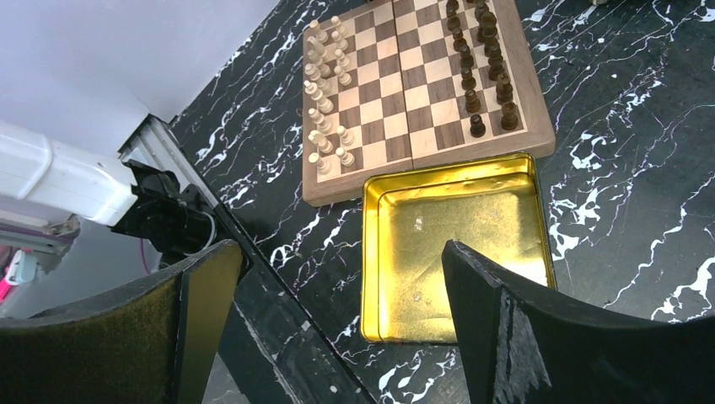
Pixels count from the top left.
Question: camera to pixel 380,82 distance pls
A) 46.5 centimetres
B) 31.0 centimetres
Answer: A) 46.5 centimetres

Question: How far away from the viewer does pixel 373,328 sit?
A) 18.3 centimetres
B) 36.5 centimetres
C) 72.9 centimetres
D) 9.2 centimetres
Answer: B) 36.5 centimetres

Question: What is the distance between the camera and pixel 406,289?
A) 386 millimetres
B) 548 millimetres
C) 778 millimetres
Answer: A) 386 millimetres

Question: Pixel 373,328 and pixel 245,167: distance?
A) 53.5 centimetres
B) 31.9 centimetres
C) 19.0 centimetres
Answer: B) 31.9 centimetres

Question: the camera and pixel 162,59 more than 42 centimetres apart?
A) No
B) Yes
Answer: B) Yes

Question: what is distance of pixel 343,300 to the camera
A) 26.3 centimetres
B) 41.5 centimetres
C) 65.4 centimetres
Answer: B) 41.5 centimetres

